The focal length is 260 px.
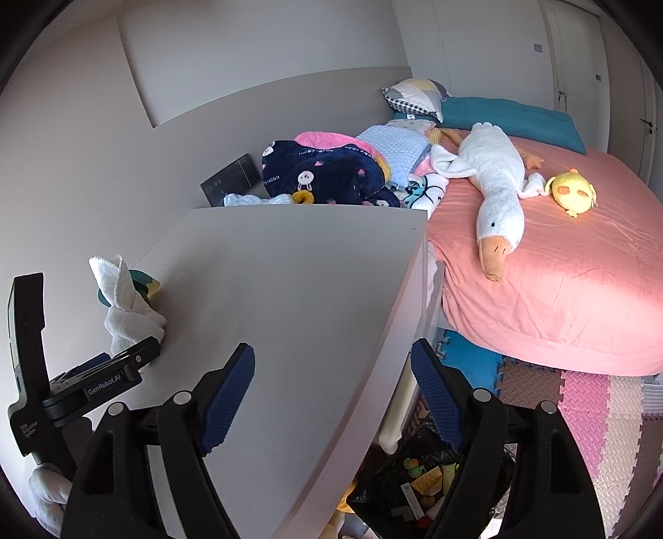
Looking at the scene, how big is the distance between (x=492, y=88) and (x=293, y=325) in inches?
113.48

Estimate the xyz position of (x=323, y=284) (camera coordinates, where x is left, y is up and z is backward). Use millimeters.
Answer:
(9, -4, -230)

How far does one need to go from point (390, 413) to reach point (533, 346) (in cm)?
61.2

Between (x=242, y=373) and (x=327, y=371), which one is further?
(x=327, y=371)

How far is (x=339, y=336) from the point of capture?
18.8 cm

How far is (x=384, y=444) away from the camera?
0.40m

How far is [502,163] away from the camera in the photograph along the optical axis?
644 mm

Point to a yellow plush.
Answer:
[572,192]

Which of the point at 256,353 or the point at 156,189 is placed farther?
the point at 156,189

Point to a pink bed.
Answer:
[560, 266]

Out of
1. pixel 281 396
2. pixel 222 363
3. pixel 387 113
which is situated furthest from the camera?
pixel 387 113

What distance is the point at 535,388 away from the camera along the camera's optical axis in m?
0.64

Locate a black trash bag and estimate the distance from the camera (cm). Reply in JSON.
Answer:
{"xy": [418, 485], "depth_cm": 54.9}

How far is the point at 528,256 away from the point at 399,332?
1.805 feet

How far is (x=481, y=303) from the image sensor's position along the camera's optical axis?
0.64 m

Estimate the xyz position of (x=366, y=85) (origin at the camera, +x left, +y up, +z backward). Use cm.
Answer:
(-18.1, 107.1, -109.1)

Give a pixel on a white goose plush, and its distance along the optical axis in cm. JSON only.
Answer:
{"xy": [492, 183], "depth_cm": 62.6}

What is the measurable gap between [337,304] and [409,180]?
0.62m

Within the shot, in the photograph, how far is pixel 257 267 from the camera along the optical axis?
0.891 feet

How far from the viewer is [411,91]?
1260 millimetres

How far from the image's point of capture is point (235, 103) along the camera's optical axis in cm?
51.0
